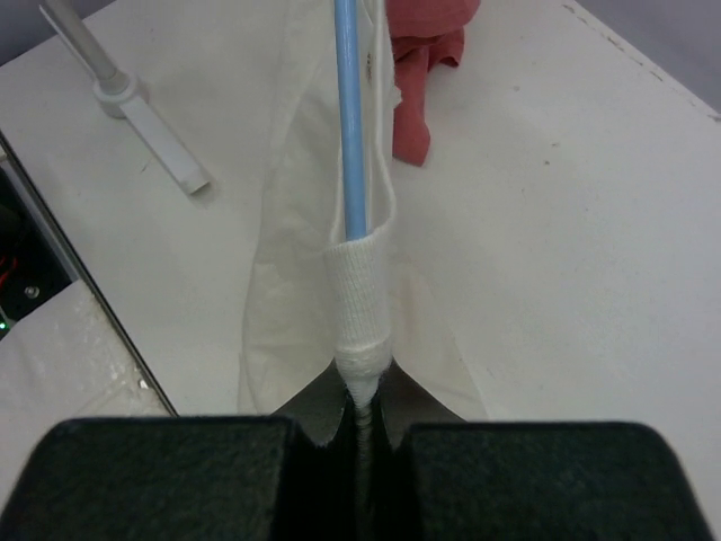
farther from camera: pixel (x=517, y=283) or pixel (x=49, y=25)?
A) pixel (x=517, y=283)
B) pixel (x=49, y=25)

B

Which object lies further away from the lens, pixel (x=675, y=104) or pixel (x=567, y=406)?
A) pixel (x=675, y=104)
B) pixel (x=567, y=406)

A

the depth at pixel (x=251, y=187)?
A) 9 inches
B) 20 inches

B

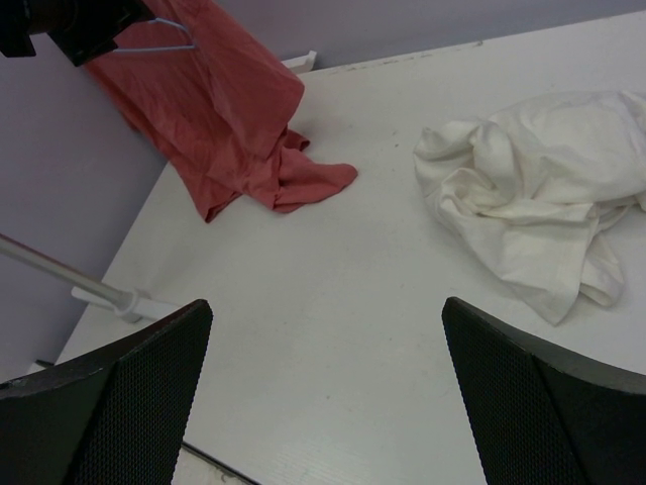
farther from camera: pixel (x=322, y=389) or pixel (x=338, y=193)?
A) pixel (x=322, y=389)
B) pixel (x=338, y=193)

B

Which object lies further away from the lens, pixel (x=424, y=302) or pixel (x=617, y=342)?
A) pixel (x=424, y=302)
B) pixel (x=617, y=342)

A

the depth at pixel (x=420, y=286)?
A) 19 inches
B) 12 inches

A

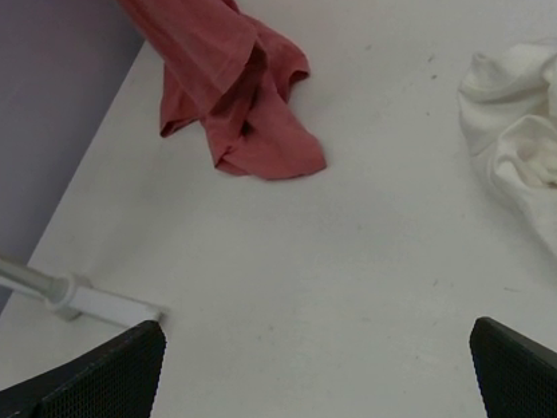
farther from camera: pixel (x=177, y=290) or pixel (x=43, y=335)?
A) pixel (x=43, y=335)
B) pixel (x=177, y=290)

A

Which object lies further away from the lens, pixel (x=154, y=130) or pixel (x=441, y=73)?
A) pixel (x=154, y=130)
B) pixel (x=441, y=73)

A

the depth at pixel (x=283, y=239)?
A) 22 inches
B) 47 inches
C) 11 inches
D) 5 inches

A

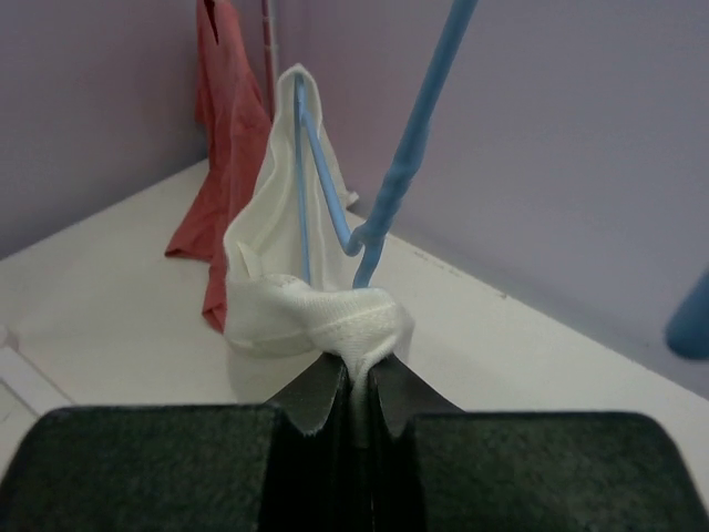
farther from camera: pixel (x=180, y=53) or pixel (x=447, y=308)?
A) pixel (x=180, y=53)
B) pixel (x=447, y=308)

A

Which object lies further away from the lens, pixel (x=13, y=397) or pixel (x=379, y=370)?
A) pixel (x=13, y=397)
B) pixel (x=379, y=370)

A

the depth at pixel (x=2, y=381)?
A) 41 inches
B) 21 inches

B

